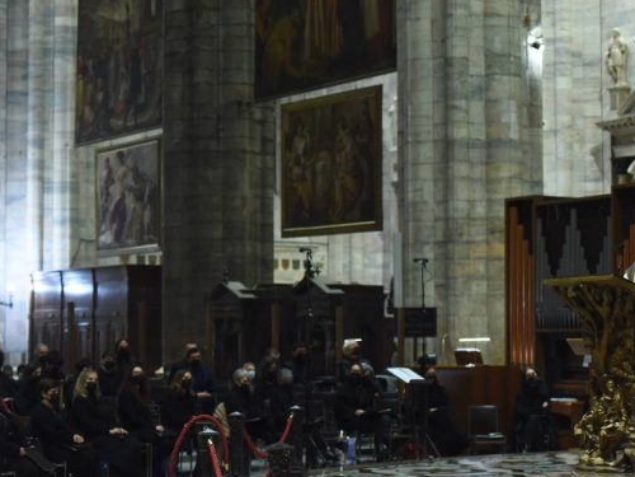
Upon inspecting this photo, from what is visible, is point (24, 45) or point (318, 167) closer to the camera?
point (318, 167)

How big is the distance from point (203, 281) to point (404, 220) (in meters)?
4.91

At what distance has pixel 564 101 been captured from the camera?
93.4 ft

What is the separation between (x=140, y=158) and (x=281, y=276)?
242 inches

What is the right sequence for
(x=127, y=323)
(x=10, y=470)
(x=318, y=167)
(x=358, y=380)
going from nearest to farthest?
(x=10, y=470), (x=358, y=380), (x=318, y=167), (x=127, y=323)

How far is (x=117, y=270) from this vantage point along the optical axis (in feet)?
102

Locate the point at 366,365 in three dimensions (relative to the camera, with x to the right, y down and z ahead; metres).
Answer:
(0.55, 1.42, 17.23)

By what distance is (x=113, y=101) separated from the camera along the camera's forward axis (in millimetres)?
31575

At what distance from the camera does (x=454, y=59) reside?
71.8ft

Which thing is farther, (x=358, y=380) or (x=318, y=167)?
(x=318, y=167)

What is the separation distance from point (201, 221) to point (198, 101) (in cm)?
207

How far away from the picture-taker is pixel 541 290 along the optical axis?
19161mm

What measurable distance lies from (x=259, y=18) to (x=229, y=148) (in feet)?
7.69

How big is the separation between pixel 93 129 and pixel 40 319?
4527mm

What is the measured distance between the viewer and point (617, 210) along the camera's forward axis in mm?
17700

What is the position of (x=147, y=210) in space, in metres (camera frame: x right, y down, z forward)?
(-3.49, -0.57, 31.65)

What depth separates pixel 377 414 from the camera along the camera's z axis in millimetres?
16619

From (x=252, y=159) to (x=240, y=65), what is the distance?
1.61 meters

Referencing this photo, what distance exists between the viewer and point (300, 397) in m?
16.8

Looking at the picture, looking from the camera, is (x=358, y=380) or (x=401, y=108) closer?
(x=358, y=380)

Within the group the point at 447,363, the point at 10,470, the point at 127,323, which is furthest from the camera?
the point at 127,323

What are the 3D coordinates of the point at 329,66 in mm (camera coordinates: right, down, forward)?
(193, -2749, 24706)

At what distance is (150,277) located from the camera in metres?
31.2
